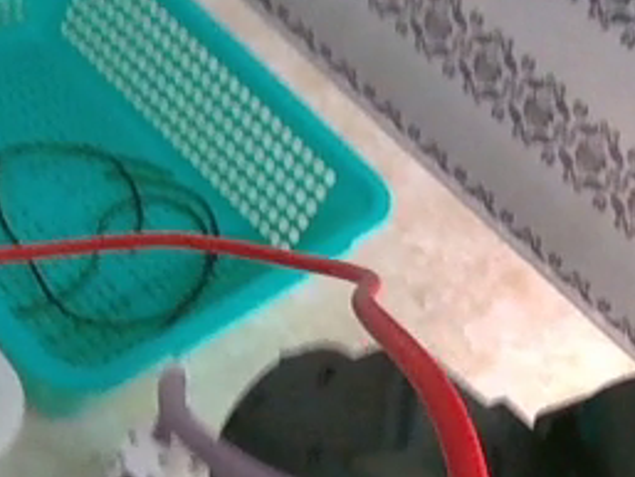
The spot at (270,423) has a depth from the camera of 29 centimeters.
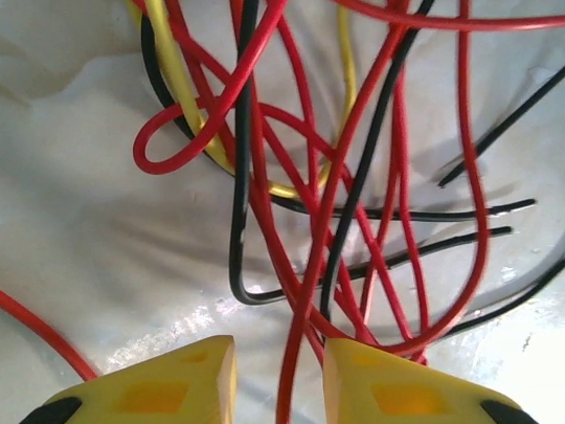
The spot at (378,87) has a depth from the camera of 13 centimeters.
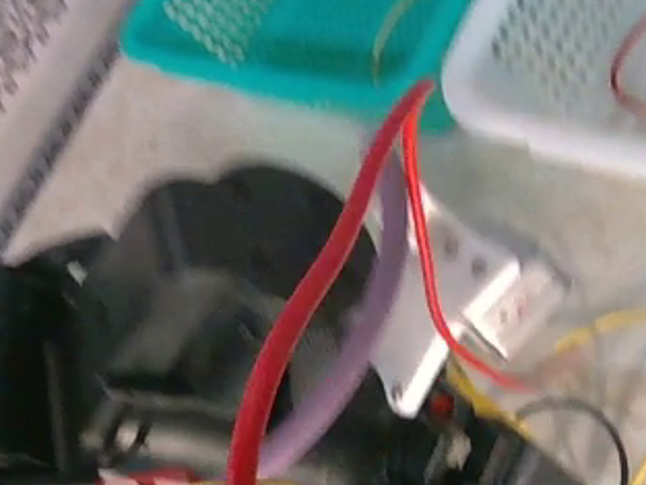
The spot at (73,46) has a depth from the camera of 79 centimeters.
